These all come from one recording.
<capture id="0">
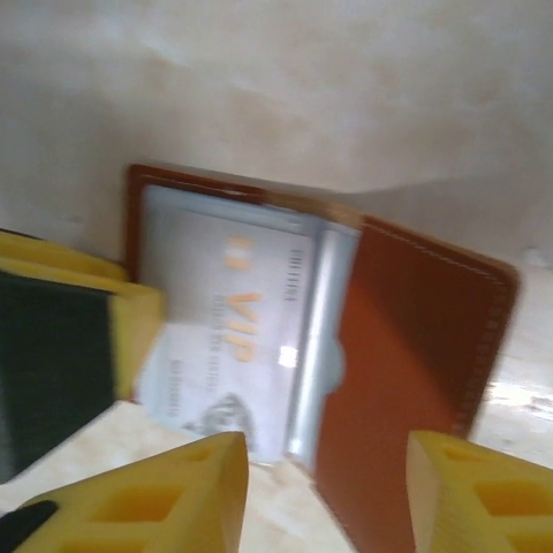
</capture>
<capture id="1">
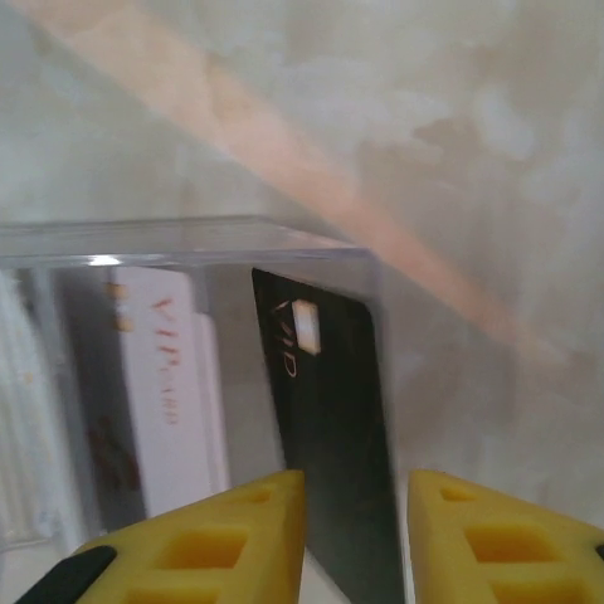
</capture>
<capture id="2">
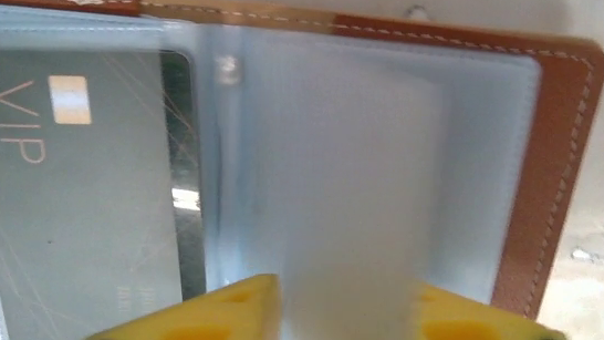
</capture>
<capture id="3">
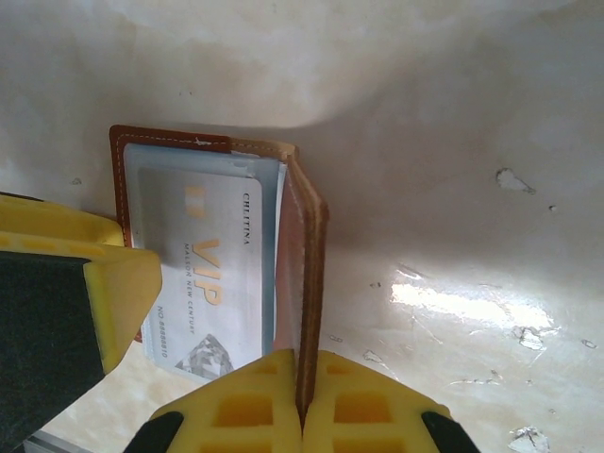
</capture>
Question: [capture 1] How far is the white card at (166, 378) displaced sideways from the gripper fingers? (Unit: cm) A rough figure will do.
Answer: Left by 4 centimetres

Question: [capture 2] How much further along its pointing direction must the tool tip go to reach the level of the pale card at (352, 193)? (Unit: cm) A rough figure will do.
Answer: 2 centimetres

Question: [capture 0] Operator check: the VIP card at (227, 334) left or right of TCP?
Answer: Left

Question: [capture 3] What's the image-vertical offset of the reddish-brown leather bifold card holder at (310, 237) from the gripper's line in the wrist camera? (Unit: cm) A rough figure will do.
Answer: Up by 4 centimetres

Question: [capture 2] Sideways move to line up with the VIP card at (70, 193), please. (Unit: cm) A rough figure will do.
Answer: Left by 6 centimetres

